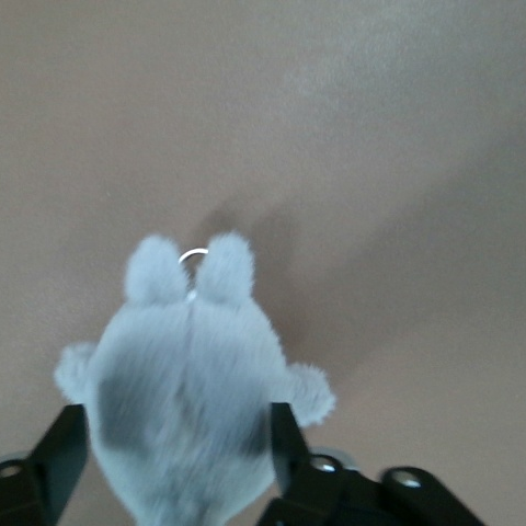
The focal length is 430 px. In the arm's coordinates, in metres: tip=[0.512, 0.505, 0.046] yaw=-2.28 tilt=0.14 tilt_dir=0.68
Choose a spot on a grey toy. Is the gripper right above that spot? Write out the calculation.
Grey toy: pixel (186, 385)
Where the gripper would land: (177, 419)
Offset right in the picture: about 0.008 m
Offset up in the picture: about 0.021 m
Picture right, in the arm's axes = (cos(yaw), sin(yaw)) = (cos(-2.28), sin(-2.28)) = (-0.651, -0.759)
Picture up, in the arm's axes = (-sin(yaw), cos(yaw)) = (0.759, -0.651)
Move = offset right * picture right + offset up * picture up = 0.008 * (-0.651, -0.759) + 0.021 * (0.759, -0.651) = (0.011, -0.020) m
Target = tip + move = (0.512, 0.505) + (0.011, -0.020) = (0.523, 0.485) m
Distance to move = sqrt(0.011^2 + (-0.020)^2) = 0.023 m
Lined up (within 0.02 m)? 0.023 >= 0.02, so no
